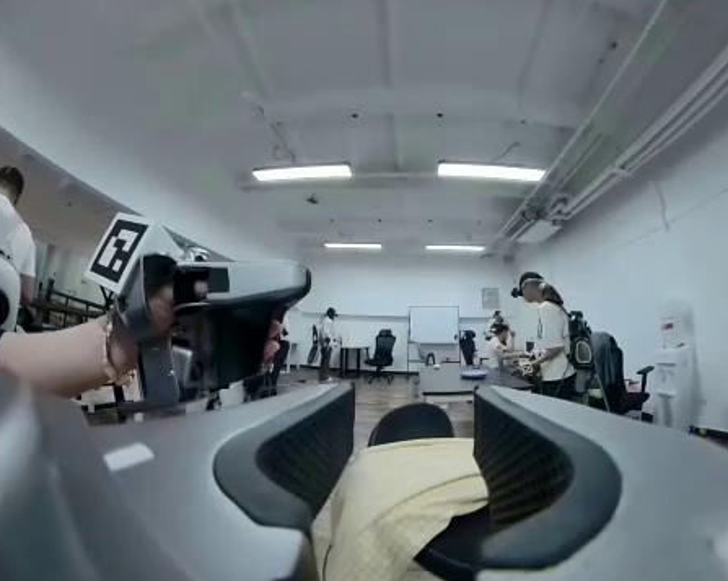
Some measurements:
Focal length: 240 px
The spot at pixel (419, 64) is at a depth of 1.89 m.
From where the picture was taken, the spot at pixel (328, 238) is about 5.62 m away.
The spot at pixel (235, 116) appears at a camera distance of 2.76 m.
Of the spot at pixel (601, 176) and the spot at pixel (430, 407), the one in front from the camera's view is the spot at pixel (430, 407).
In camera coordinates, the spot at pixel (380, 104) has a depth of 2.38 m.
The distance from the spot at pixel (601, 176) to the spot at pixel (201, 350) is 3.26 m.
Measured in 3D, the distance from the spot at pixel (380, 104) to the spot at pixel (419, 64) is 0.64 m.
